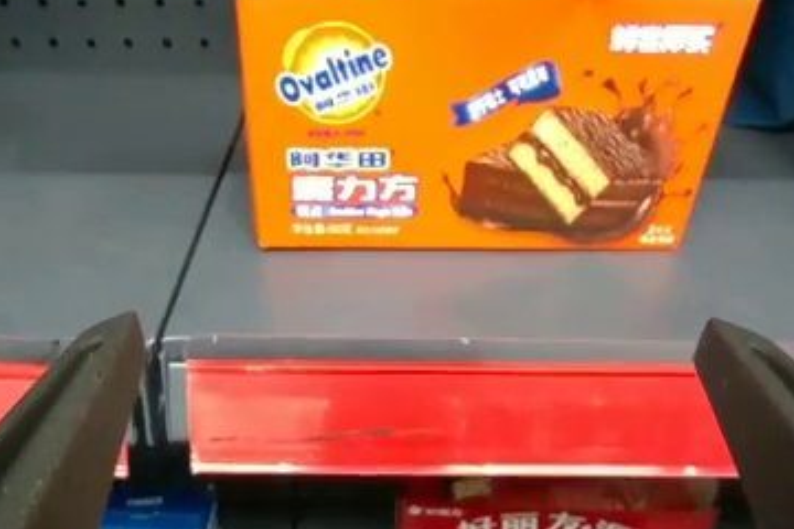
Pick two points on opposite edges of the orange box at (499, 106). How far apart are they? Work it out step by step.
True size ≈ 18.3 cm
Edge pixels: (245, 106), (724, 106)
Apparent size = 724 − 245 = 479 px
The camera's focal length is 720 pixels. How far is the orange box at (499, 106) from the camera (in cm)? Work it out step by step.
Depth = focal length × true size / apparent size = 720 × 18.3 / 479 = 27.5 cm
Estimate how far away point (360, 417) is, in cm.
26.3
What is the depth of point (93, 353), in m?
0.108
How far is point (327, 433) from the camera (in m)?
0.265
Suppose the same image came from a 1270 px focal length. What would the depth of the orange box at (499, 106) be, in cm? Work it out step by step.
Depth = focal length × true size / apparent size = 1270 × 18.3 / 479 = 48.5 cm
